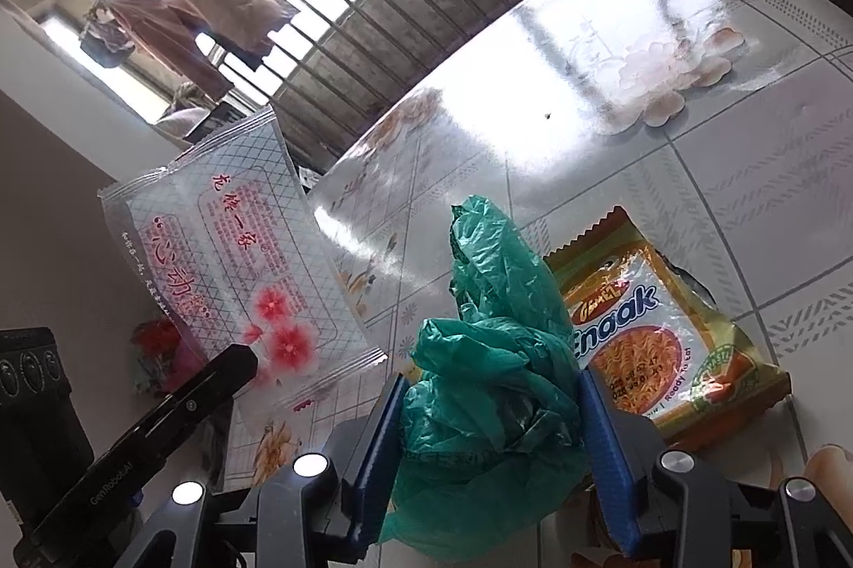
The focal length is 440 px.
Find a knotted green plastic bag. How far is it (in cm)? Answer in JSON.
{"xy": [493, 454], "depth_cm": 10.5}
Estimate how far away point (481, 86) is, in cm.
37.5
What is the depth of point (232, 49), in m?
1.57
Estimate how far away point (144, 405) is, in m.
1.13
